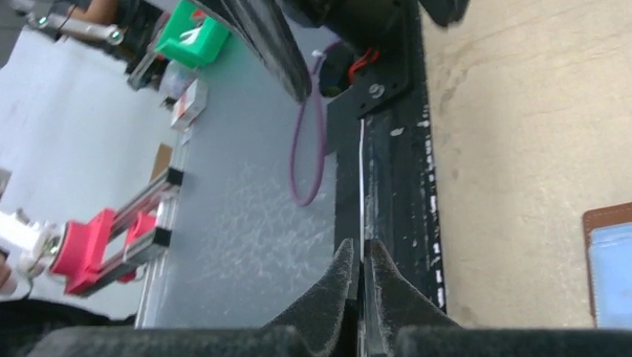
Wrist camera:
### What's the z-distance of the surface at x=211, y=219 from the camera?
Approx. 648 millimeters.

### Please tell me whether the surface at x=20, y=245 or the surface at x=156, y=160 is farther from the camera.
The surface at x=156, y=160.

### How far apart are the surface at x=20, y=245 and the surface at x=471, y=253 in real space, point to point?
Approx. 929 millimeters.

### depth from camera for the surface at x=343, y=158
Approx. 440 millimeters.

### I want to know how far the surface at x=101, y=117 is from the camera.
Approx. 2915 millimeters.

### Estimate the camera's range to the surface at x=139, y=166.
Approx. 2947 millimeters.

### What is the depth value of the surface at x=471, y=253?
Approx. 296 millimeters.

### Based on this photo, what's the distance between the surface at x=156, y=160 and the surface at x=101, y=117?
Approx. 397 millimeters.

